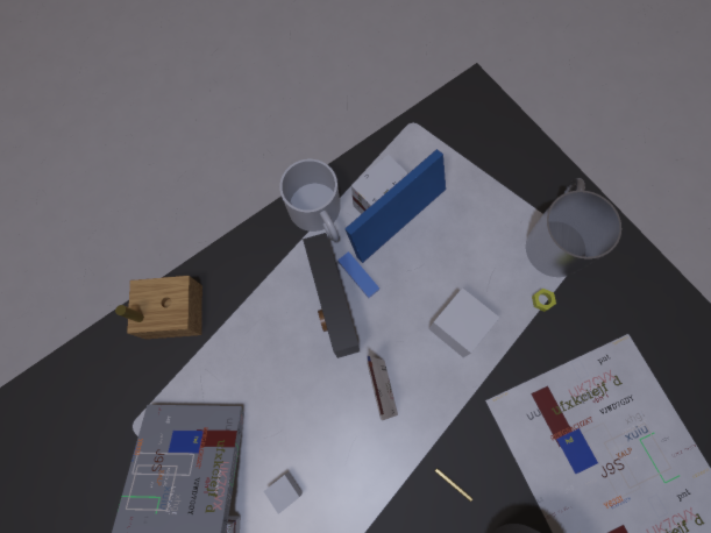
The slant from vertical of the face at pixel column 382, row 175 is 90°.
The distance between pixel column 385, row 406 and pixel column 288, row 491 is 6.3 inches.
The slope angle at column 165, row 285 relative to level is 0°.
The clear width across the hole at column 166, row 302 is 0.5 inches.
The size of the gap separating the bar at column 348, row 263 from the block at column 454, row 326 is 3.3 inches.
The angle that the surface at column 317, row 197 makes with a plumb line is 90°.
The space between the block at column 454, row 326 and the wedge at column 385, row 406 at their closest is 2.9 inches.
